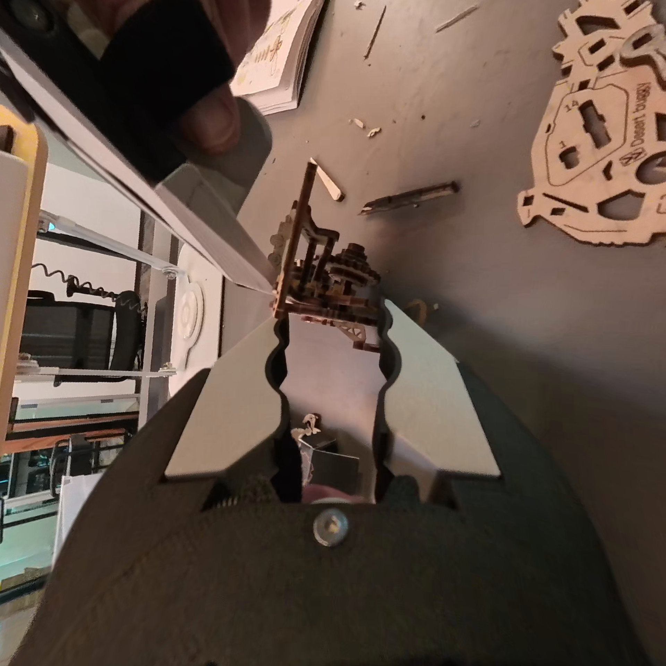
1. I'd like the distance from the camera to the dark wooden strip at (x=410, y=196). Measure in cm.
14.0 cm
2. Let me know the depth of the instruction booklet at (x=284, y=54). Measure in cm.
21.5 cm
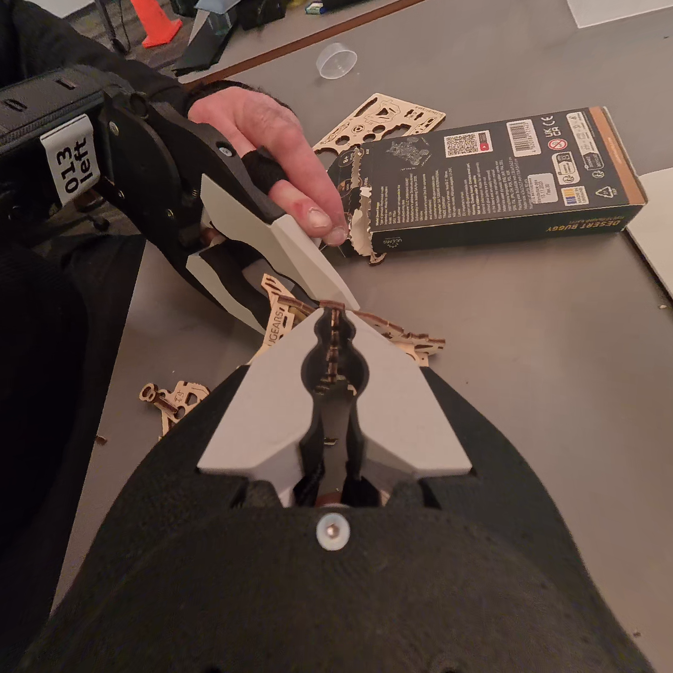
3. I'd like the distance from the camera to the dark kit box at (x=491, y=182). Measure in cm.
18.8 cm
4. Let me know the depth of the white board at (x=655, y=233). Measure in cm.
17.1 cm
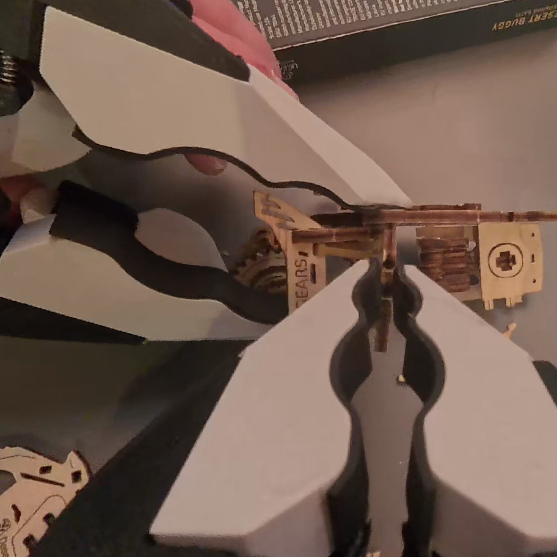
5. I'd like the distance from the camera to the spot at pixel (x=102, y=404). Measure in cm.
20.1 cm
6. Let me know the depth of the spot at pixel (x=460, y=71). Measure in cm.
22.3 cm
